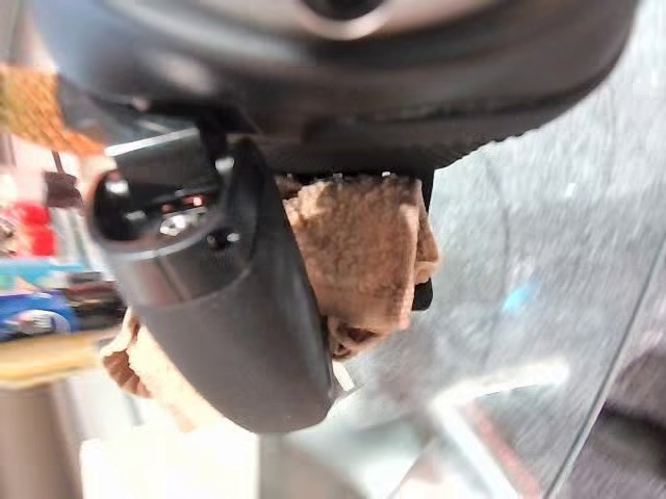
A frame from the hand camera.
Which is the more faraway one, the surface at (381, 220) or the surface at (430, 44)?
the surface at (381, 220)

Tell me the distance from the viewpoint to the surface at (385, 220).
9.8 centimeters

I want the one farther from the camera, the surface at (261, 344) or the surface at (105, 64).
the surface at (261, 344)

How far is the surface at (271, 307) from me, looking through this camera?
6.7 centimeters

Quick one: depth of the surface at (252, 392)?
8.2 centimeters

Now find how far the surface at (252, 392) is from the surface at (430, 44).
8.3 centimeters

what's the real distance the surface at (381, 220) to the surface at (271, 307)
4.8 centimeters

